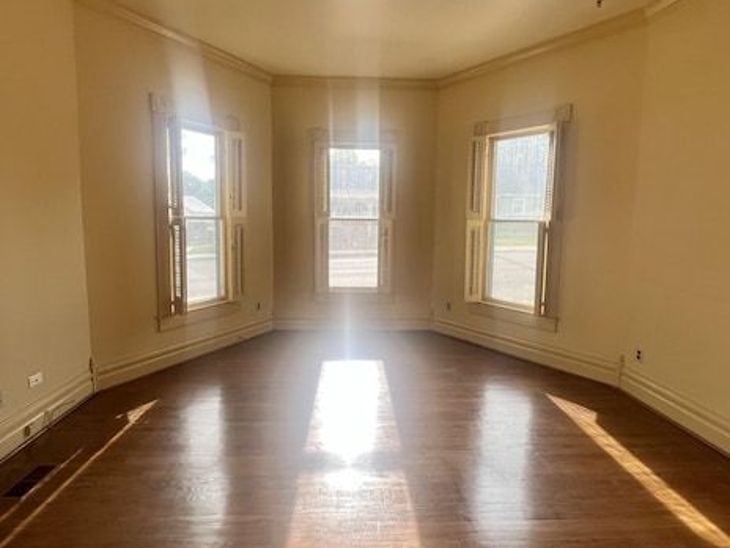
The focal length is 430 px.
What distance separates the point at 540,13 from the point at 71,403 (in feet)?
13.6

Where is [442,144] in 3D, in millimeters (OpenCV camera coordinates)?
(816, -1379, 4530)

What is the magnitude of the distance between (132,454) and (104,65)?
2564 millimetres

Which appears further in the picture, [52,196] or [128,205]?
[128,205]

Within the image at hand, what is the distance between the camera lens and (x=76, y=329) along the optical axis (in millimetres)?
2841

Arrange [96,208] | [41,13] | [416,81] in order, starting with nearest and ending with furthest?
[41,13]
[96,208]
[416,81]

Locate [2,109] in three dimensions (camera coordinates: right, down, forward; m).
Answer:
(-1.90, -0.86, 2.17)

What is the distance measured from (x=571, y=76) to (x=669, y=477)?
2841 mm

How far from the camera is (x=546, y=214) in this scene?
366 centimetres

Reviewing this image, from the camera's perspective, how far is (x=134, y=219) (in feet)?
10.5

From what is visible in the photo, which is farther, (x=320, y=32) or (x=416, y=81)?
(x=416, y=81)

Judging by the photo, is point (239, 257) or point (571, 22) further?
point (239, 257)

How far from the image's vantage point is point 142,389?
10.4 ft

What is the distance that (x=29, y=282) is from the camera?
2388mm

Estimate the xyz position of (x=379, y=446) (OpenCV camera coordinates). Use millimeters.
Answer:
(81, 973, 2476)

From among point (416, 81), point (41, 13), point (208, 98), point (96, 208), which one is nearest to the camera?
point (41, 13)

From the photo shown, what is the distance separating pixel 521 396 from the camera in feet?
10.5

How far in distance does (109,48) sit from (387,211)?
2.81m

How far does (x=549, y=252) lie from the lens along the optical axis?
3657 millimetres

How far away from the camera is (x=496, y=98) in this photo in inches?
157

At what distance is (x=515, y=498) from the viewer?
2.07 m

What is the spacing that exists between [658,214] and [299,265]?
3235 millimetres

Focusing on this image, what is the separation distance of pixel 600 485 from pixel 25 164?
11.4ft
